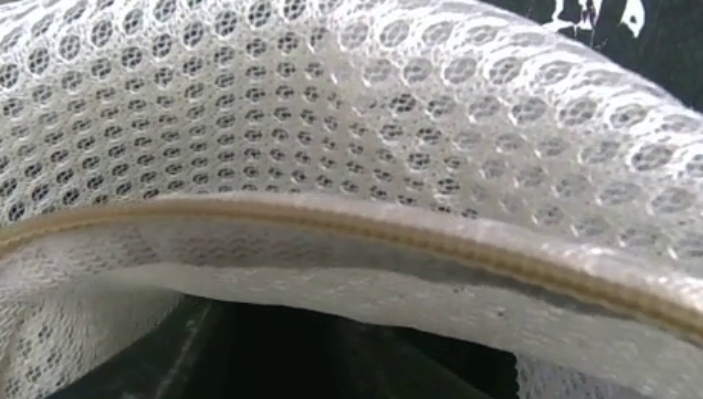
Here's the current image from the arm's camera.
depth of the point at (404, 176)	11.1 centimetres.
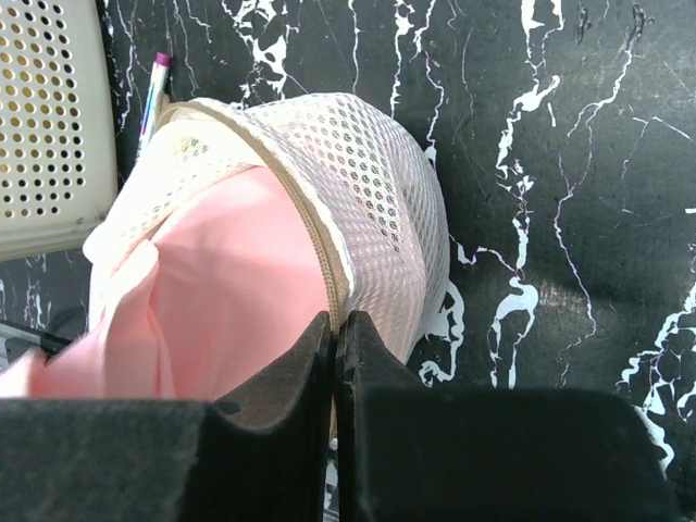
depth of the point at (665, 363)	20.9 centimetres.
